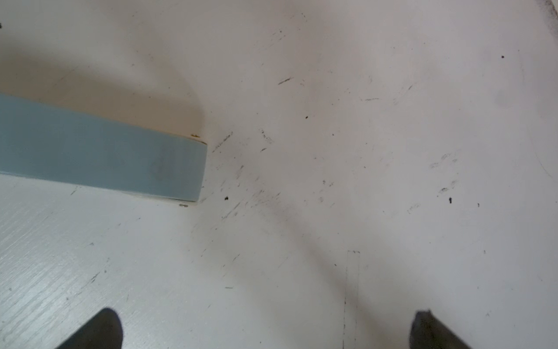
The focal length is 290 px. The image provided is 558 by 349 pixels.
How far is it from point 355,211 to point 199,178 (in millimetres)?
139

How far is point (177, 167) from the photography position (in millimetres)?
160

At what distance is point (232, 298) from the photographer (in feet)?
0.704

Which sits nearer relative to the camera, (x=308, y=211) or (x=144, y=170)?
(x=144, y=170)

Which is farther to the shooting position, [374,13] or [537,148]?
[537,148]

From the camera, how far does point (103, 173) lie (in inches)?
5.53

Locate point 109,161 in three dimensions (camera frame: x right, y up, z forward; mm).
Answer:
(-84, 6, 141)

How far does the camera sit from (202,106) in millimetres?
208

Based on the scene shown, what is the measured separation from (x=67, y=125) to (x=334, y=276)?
20.8cm

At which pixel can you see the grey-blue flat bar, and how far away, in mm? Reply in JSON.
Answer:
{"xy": [29, 145], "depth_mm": 125}

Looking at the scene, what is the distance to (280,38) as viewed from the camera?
0.232m

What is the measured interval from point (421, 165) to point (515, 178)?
0.133m

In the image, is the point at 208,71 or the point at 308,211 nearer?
the point at 208,71

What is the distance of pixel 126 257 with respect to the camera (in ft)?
0.621

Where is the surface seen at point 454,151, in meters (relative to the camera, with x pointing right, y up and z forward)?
(0.174, 0.022, 0.297)

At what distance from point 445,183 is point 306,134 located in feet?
0.505

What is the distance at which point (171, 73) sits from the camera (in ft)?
0.659

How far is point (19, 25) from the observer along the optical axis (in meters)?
0.169
